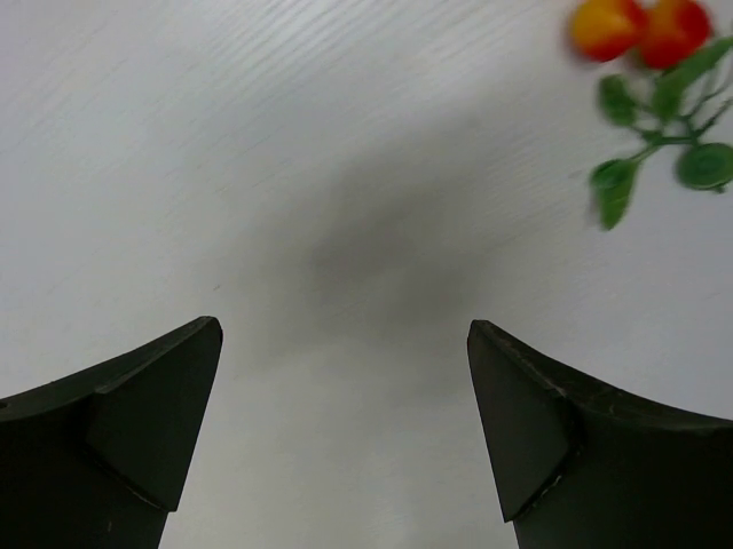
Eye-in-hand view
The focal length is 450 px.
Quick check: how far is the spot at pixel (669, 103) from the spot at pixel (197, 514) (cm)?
Close to 37.2 centimetres.

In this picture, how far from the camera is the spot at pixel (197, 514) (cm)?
The spot at pixel (197, 514) sits about 32.1 centimetres away.

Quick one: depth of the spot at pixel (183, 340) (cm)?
Looks like 12.2 centimetres.

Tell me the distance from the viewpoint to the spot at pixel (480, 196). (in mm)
Estimated at 212 millimetres.

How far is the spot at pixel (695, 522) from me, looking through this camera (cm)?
It's 5.3 centimetres away.

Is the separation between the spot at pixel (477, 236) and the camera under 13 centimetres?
no

